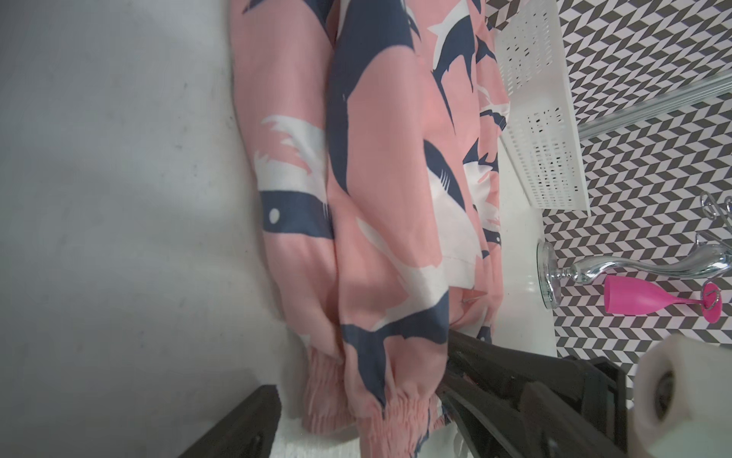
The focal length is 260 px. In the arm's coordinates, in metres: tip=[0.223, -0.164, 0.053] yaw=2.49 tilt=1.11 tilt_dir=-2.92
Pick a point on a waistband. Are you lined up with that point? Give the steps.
Waistband: pixel (329, 401)
Going straight down, the gripper lands at: (367, 381)
Gap right in the picture ≈ -0.001 m
Gap up in the picture ≈ -0.008 m
Picture right, in the arm's axes = (cos(yaw), sin(yaw)) = (cos(2.49), sin(2.49)) = (-0.795, 0.606)
Picture up, in the arm's axes = (-sin(yaw), cos(yaw)) = (-0.606, -0.795)
Move = gap right × picture right + gap up × picture up = -0.001 × (-0.795, 0.606) + (-0.008) × (-0.606, -0.795) = (0.006, 0.006) m
Goal = tip + move = (0.223, -0.164) + (0.006, 0.006) = (0.229, -0.158) m
Distance to move = √(0.006² + 0.006²) = 0.008 m
Lined up (within 0.02 m)? 0.008 < 0.02, so yes
